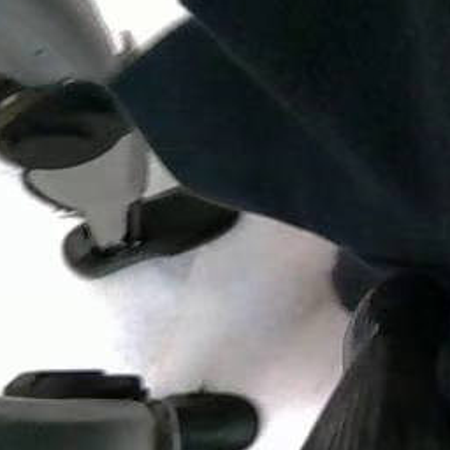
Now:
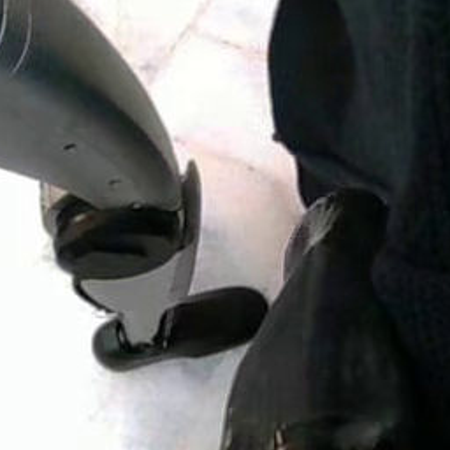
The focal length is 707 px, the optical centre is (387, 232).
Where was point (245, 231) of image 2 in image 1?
hidden
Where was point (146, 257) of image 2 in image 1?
[91, 140]
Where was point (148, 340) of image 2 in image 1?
[118, 241]
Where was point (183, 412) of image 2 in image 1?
[165, 312]
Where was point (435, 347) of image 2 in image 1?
on the gripper
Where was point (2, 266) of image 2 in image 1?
out of view
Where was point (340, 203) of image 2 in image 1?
on the gripper
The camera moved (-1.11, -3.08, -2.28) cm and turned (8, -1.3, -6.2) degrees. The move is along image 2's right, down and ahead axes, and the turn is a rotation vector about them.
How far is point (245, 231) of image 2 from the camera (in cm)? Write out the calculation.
Match in image 1: hidden, so can't triangulate
Depth by eye ~ 83.0 cm
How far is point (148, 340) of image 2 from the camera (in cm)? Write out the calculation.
Match in image 1: (118, 241)
Lens distortion: small
With the camera's turn undone = (118, 241) rotated by (-8, 1.3, 6.2) degrees = (129, 311)
Parallax in y = 311 - 340 = -29 px
Pixels from centre = 311 - 232 = 79 px
Depth = (focal length * move down - pixels from centre * move ahead) / parallax = (707 * (-3.08) - 79 * (-2.28)) / (-29) = (-2177.56 - (-180.12)) / (-29) = -1997.44 / (-29) = 68.9 cm
